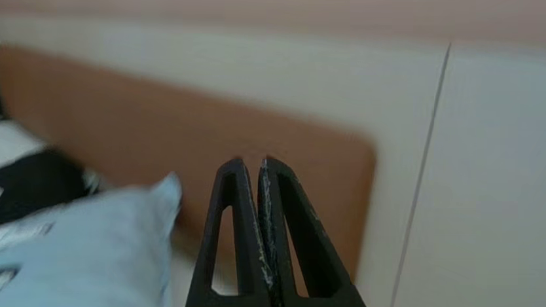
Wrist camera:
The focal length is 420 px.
<question>Could you estimate how far the pillow @ column 80, row 303 is from the camera? (Unit: inches)</question>
<answer>17.6 inches</answer>
<question>Between the pillow @ column 80, row 303 and the pale surround @ column 518, row 212, what's the distance? (Unit: inches)</question>
<answer>19.8 inches</answer>
<question>Distance from camera: which is greater, point column 134, row 226 or the headboard @ column 173, row 133?</question>
<answer>the headboard @ column 173, row 133</answer>
<question>Say the depth of the pale surround @ column 518, row 212. (Unit: inches)</question>
<answer>19.3 inches</answer>
<question>How far is point column 400, row 242 from me, looking through this camera? (Unit: inches)</question>
<answer>23.2 inches</answer>
<question>Is point column 199, row 110 more in the foreground than point column 32, row 169?</question>
<answer>yep</answer>
<question>Give me the range from the camera to point column 426, row 91. (Unit: inches)</question>
<answer>21.2 inches</answer>
<question>How far back from the lens is point column 179, row 69? (Unit: inches)</question>
<answer>33.3 inches</answer>
